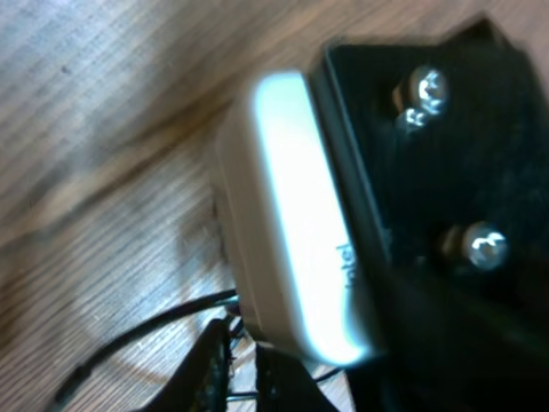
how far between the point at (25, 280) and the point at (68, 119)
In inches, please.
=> 3.0
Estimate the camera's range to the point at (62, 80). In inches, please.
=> 6.0
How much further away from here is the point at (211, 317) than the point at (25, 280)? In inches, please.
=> 2.3
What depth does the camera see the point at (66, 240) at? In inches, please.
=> 6.6
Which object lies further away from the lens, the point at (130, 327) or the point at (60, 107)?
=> point at (130, 327)
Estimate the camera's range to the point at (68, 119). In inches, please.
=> 6.2
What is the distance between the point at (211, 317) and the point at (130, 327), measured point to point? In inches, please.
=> 1.9
